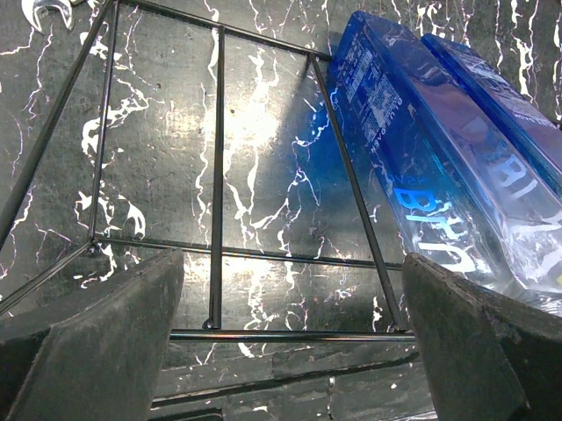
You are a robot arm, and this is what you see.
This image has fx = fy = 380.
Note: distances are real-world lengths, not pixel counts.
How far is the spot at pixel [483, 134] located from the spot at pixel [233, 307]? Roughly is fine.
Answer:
252 millimetres
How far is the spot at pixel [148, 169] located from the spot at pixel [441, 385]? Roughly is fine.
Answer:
280 millimetres
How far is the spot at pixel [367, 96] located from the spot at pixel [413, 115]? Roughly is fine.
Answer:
60 millimetres
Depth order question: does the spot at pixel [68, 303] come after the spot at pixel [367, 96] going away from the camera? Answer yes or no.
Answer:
No
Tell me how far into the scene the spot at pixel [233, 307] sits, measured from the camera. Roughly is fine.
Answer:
353 millimetres
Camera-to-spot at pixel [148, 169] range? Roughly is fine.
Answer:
323 millimetres
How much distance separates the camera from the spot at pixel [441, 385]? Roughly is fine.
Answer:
107 millimetres
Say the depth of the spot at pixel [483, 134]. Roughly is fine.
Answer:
208 millimetres
